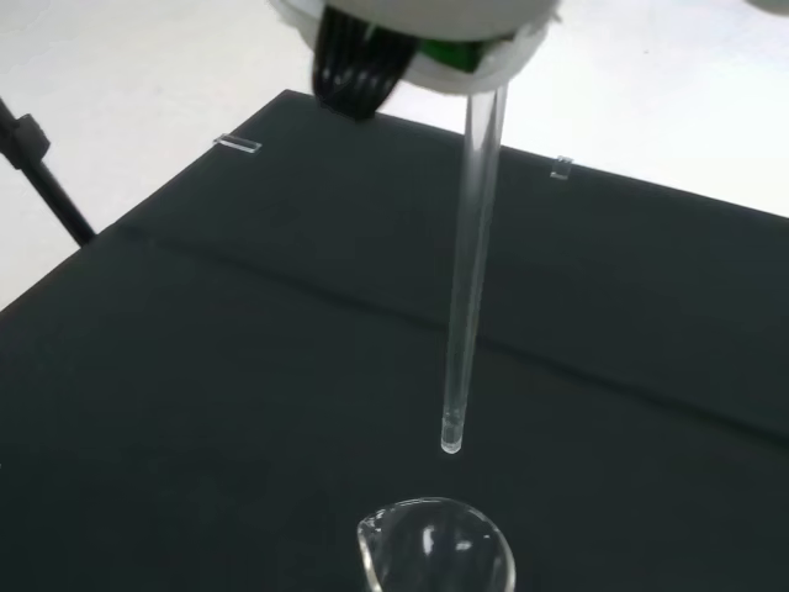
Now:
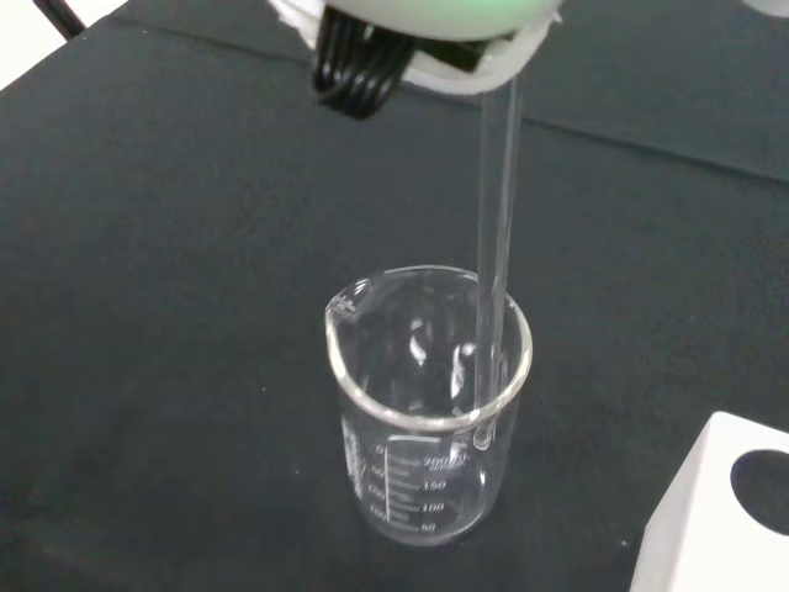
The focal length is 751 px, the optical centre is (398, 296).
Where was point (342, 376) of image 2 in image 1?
out of view
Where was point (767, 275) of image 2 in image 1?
[669, 477]
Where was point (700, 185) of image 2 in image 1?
[614, 397]
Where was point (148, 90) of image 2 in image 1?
[158, 297]
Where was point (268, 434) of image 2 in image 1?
out of view
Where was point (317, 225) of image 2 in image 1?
[313, 427]
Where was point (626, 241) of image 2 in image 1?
[562, 445]
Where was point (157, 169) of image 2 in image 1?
[172, 373]
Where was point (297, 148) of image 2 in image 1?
[291, 355]
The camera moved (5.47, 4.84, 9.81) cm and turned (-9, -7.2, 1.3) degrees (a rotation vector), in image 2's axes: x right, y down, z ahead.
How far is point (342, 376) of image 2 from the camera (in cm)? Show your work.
In image 1: out of view, so can't triangulate
Depth ~ 23.9 cm
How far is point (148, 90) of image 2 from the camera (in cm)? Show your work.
In image 1: (158, 297)
Lens distortion: small
Without the rotation = (158, 297) rotated by (9, 7.2, -1.3) degrees = (255, 184)
Parallax in x = 255 - 148 = 107 px
Pixels from centre = 255 - 398 = -143 px
Depth = (focal length * move right - pixels from centre * move ahead) / parallax = (751 * 5.47 - (-143) * 9.81) / 107 = (4107.97 - (-1402.83)) / 107 = 5510.8 / 107 = 51.5 cm
